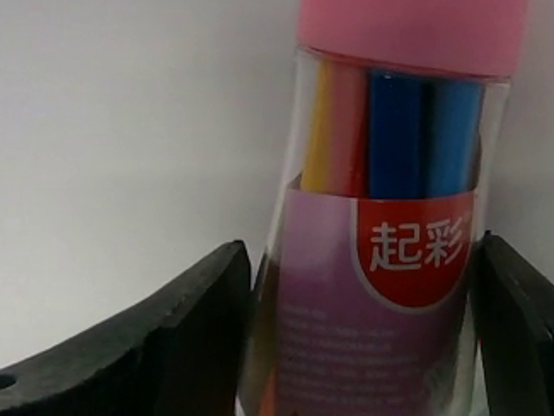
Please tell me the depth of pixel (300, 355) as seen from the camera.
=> approx. 0.125 m
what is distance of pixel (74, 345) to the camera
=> approx. 0.095 m
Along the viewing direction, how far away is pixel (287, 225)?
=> approx. 0.126 m
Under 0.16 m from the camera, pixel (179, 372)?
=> yes
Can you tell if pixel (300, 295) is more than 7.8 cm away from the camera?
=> yes
